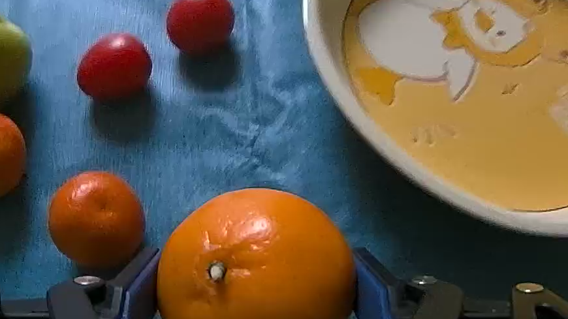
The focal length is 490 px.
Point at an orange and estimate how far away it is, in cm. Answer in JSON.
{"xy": [257, 269], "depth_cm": 11.3}
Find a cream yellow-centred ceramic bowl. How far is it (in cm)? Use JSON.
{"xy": [435, 51], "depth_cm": 22.6}
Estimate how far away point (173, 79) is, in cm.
22.9
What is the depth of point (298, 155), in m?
0.203
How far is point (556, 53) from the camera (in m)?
0.224
